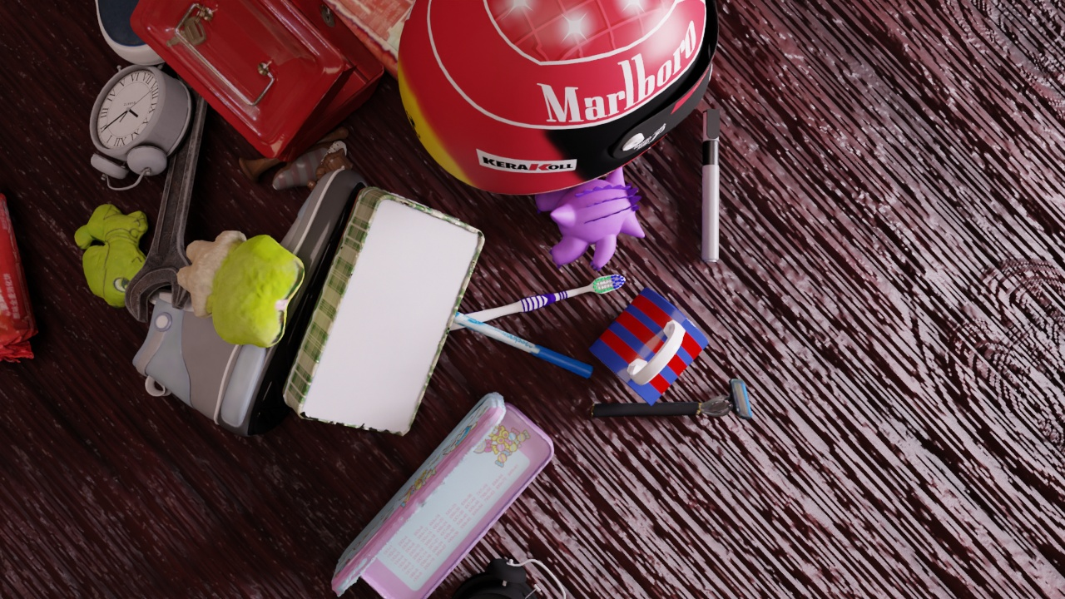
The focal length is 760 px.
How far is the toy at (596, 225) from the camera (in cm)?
69.2
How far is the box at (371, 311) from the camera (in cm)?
66.9
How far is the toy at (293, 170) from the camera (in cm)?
71.0
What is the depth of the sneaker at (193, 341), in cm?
69.2
